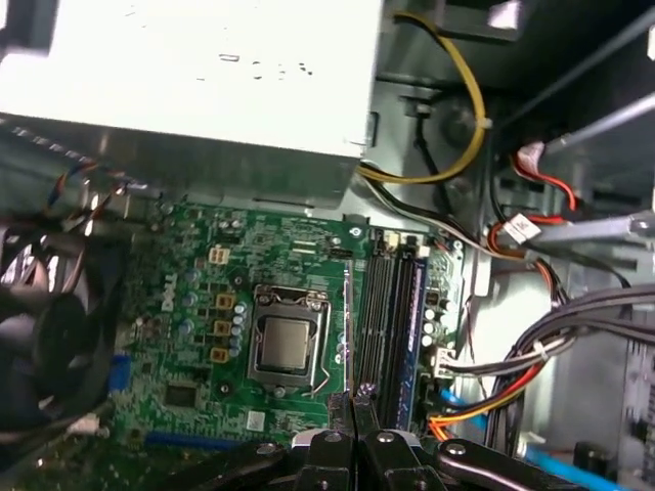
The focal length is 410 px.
Determine whether the square silver processor socket is wider than 6.7 centimeters. (Y/N) Answer: N
Distance of the square silver processor socket at [286, 343] relative to the green motherboard at [195, 256]? Answer: about 8.6 centimeters
What distance separates the long black slot strips from the camera? Answer: about 27.8 centimeters
How far from the camera would you say the square silver processor socket is? Answer: about 27.5 centimeters
